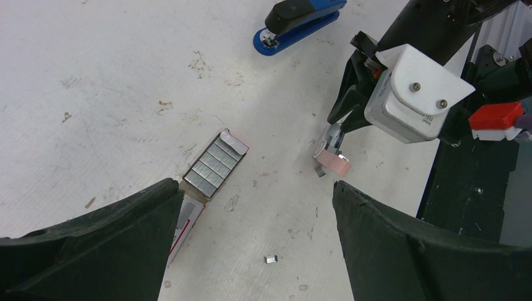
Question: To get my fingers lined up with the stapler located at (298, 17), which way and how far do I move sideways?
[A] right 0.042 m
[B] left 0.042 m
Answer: A

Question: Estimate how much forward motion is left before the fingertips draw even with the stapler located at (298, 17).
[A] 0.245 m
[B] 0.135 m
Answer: A

